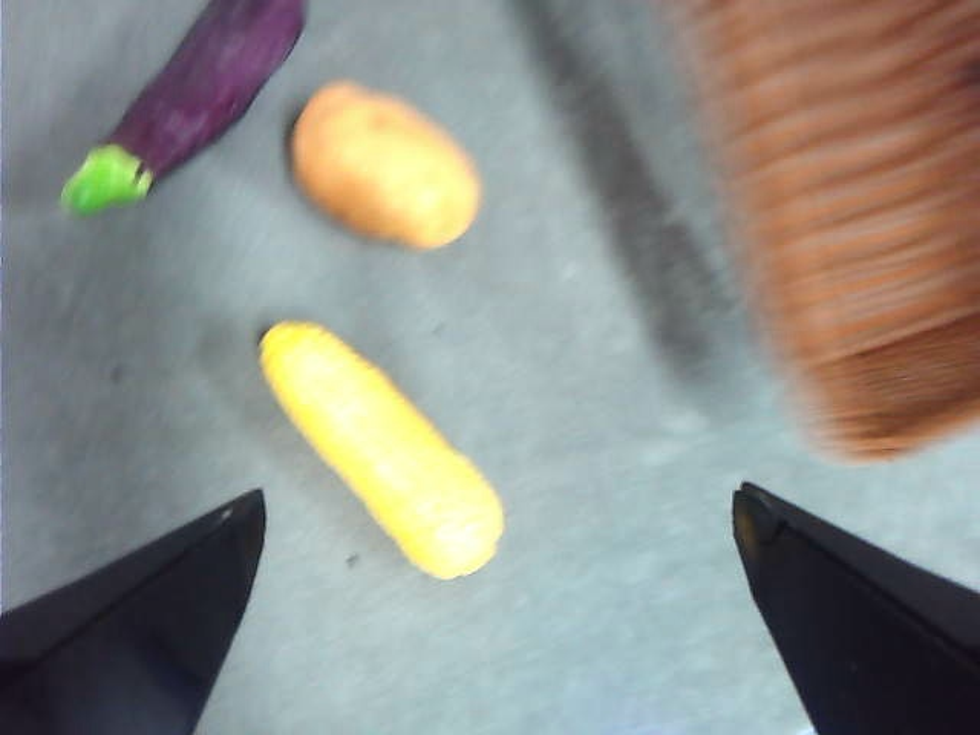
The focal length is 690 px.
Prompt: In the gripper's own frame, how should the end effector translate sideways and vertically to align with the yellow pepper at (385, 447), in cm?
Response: 4.8cm to the left, 6.0cm down.

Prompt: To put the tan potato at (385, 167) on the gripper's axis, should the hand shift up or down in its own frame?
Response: Up.

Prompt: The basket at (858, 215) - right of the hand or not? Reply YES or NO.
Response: YES.

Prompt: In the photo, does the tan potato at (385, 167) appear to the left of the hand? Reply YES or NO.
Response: YES.

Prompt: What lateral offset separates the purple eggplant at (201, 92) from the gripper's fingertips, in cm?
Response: 13.4cm to the left.

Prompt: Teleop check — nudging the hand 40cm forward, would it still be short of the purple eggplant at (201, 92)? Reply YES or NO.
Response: NO.

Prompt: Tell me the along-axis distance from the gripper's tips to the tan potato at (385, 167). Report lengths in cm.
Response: 21.1cm.

